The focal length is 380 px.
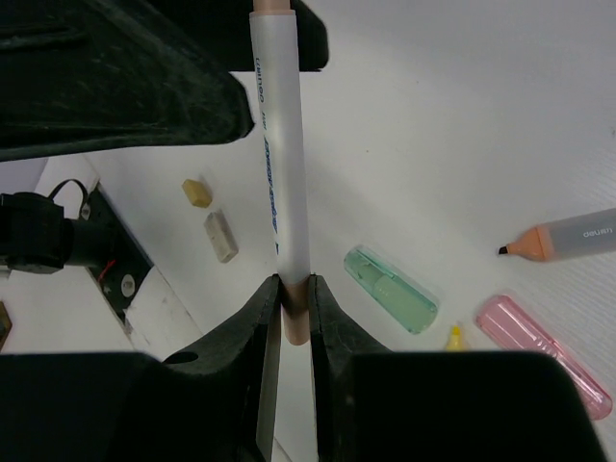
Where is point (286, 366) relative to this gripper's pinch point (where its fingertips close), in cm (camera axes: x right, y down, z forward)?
(-1.6, 10.1, 19.7)

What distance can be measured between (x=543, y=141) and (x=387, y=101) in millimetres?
124

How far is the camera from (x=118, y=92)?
7.9 cm

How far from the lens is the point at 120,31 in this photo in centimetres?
7.0

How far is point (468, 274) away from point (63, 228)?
0.447m

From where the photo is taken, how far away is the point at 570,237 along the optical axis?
23.1cm

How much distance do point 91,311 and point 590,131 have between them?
61.5 cm

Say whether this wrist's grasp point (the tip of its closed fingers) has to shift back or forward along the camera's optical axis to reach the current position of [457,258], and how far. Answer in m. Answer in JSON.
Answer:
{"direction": "forward", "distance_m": 0.123}

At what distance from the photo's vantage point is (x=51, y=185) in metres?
0.670

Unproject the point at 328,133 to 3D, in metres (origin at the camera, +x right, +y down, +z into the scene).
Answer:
(0.017, -0.092, 0.349)

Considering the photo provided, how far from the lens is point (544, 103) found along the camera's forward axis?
251 mm

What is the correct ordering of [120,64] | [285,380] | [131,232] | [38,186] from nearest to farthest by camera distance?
[120,64] < [285,380] < [131,232] < [38,186]

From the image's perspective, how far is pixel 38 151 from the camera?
0.297 ft

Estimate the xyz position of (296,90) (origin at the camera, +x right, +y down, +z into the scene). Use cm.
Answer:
(-0.4, -4.1, 10.9)

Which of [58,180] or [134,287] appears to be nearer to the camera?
[134,287]

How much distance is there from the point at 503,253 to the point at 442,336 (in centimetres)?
7.2

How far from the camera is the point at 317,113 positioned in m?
0.359

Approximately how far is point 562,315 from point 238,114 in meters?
0.243

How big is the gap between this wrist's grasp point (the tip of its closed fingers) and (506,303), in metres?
0.170

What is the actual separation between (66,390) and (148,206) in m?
0.502

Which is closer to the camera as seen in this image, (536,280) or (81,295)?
(536,280)

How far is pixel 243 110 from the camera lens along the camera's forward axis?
0.079 m

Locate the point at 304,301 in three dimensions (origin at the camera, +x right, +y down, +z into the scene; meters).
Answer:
(-0.002, 0.025, 0.141)

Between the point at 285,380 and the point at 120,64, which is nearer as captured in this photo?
the point at 120,64

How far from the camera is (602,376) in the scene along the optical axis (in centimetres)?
21.9

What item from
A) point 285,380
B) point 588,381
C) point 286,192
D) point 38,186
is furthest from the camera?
point 38,186

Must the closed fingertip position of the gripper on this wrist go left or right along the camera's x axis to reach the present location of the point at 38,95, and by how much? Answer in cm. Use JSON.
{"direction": "left", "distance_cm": 5.7}
